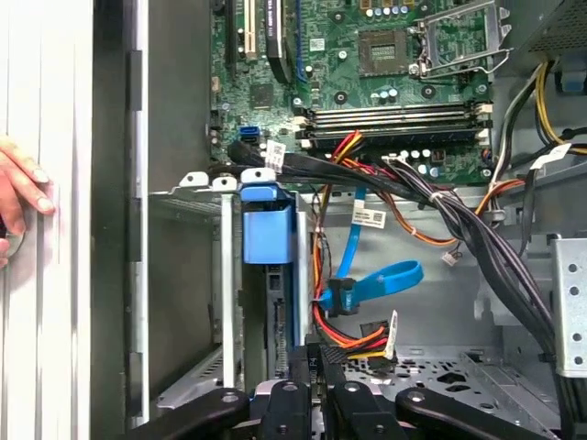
The segment joining the green motherboard near (366,82) and the spot at (507,386) has a length of 10 in.
Of the green motherboard near (366,82) and the spot at (271,49), the shallower in depth is the spot at (271,49).
When the spot at (507,386) and the spot at (118,275) are compared by camera distance, the farther is the spot at (507,386).
The distance from the camera to the spot at (254,412) is 4 in.
